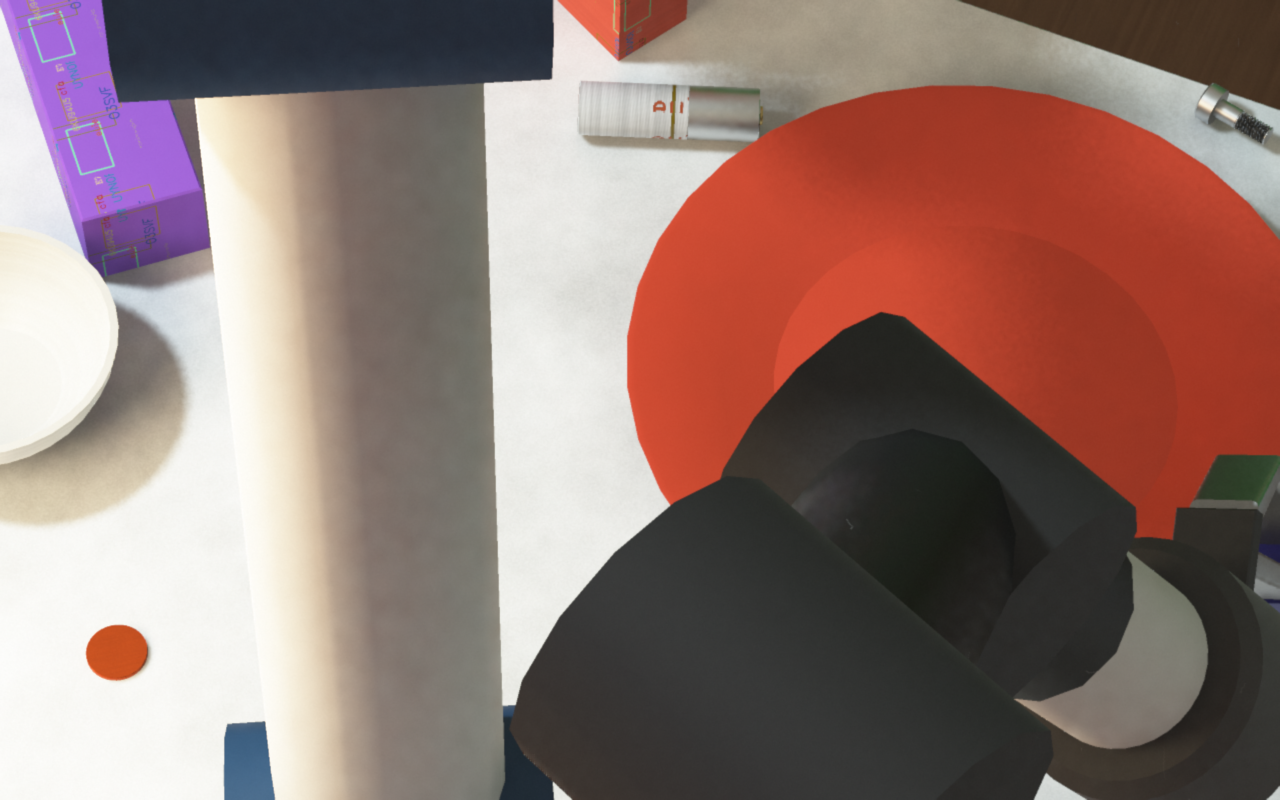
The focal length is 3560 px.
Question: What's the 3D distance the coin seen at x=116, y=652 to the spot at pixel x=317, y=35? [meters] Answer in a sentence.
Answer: That's roughly 0.53 m.

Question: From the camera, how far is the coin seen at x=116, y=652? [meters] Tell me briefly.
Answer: Around 1.25 m.

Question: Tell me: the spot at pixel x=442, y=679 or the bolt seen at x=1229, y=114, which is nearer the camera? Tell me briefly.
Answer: The spot at pixel x=442, y=679, I think.

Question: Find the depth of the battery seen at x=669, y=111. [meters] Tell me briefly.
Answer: Maybe 1.37 m.

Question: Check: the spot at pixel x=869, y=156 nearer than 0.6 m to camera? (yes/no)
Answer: no

